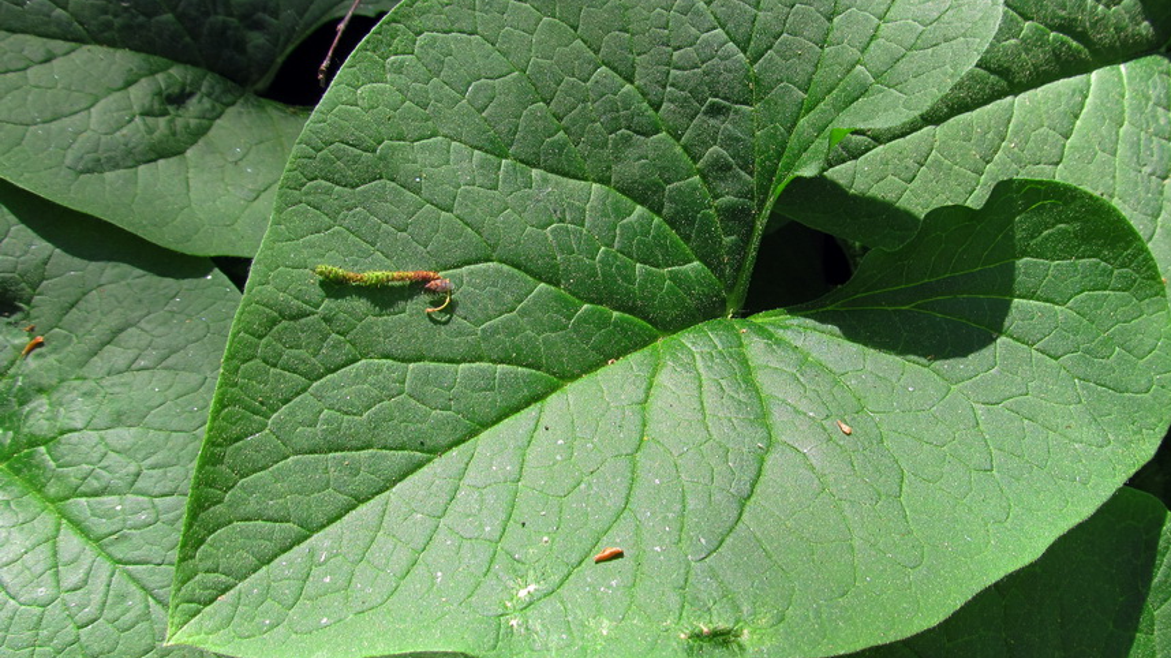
real distance the large green leaf at pixel (631,317) to the spot at (298,482) = 4.7 centimetres
lens-to-spot at (655,79) distance = 17.3 centimetres
the large green leaf at pixel (631,317) depth value = 17.0 centimetres
